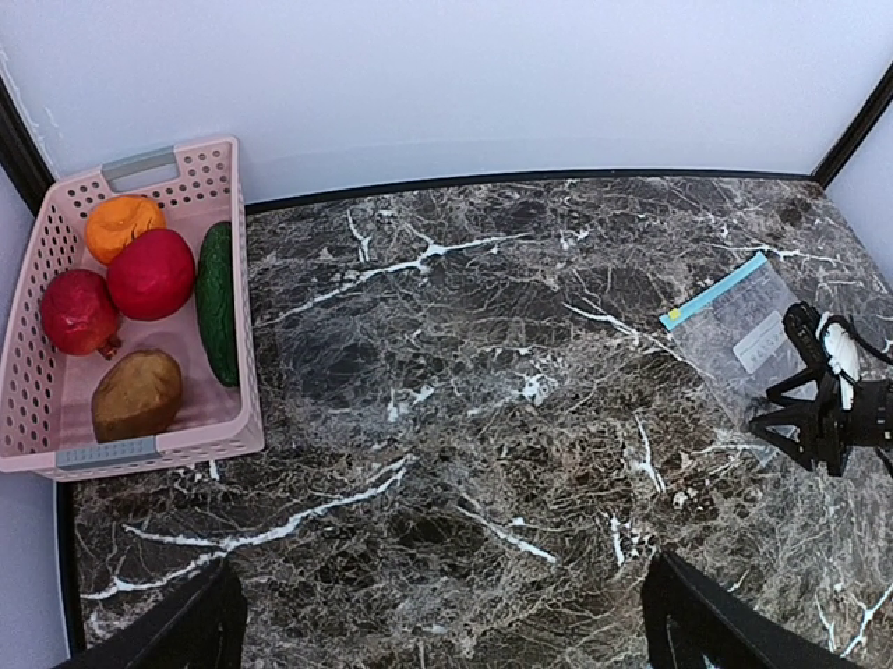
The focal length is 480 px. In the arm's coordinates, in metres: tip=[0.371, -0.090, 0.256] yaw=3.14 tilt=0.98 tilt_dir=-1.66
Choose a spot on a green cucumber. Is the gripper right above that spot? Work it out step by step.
Green cucumber: pixel (215, 298)
Where the gripper would land: (402, 599)
Error right in the image: about -0.155 m
Error up in the image: about 0.213 m
Image right, in the arm's axes = (cos(yaw), sin(yaw)) = (cos(3.14), sin(3.14)) = (-1.000, 0.002)
Image up, in the arm's axes = (-sin(yaw), cos(yaw)) = (-0.002, -1.000)
Move = error right * image right + error up * image up = -0.155 * (-1.000, 0.002) + 0.213 * (-0.002, -1.000) = (0.155, -0.213) m
Target = tip + move = (0.371, -0.090) + (0.155, -0.213) = (0.526, -0.303) m
Distance to move = sqrt(0.155^2 + (-0.213)^2) = 0.263 m
Lined up (within 0.02 m)? 0.263 >= 0.02, so no
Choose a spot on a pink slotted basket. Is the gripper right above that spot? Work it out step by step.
Pink slotted basket: pixel (48, 386)
Where the gripper would land: (402, 599)
Error right in the image: about -0.310 m
Error up in the image: about 0.131 m
Image right, in the arm's axes = (cos(yaw), sin(yaw)) = (cos(3.14), sin(3.14)) = (-1.000, 0.002)
Image up, in the arm's axes = (-sin(yaw), cos(yaw)) = (-0.002, -1.000)
Move = error right * image right + error up * image up = -0.310 * (-1.000, 0.002) + 0.131 * (-0.002, -1.000) = (0.310, -0.132) m
Target = tip + move = (0.371, -0.090) + (0.310, -0.132) = (0.681, -0.222) m
Distance to move = sqrt(0.310^2 + (-0.132)^2) = 0.337 m
Lined up (within 0.02 m)? 0.337 >= 0.02, so no
